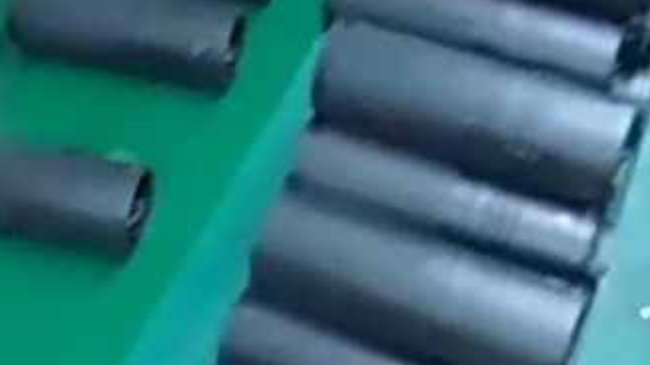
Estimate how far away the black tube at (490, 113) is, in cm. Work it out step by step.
Endpoints: (317, 66), (623, 164)
True size ≈ 16.2 cm
Size in pixels = √((623 - 317)² + (164 - 66)²) = 321 px
Focal length ≈ 1270 px
Distance = focal length · true size / size in pixels = 1270 · 16.2 / 321 = 64.1 cm
